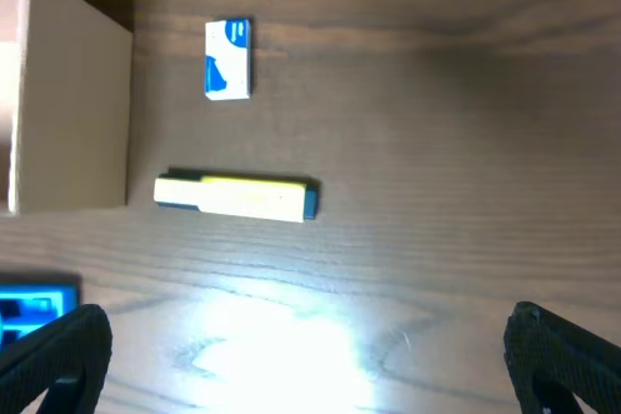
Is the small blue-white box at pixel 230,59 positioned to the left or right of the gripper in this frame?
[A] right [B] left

[B]

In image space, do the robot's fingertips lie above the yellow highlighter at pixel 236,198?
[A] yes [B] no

[B]

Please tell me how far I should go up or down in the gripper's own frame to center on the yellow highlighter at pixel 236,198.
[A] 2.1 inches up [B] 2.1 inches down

[B]

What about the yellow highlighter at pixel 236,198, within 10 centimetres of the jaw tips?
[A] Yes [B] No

[B]

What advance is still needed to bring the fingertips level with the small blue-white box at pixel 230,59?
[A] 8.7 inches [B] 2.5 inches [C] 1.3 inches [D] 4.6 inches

[A]

